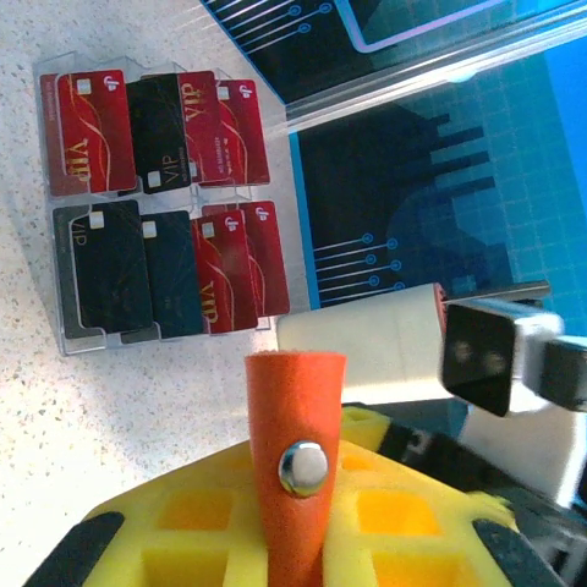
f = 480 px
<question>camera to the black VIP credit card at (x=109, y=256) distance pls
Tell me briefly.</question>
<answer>Looks like 30.5 centimeters.</answer>
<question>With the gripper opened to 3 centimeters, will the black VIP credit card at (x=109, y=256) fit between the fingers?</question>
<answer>no</answer>
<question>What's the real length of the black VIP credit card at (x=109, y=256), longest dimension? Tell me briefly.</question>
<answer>8.4 centimeters, roughly.</answer>
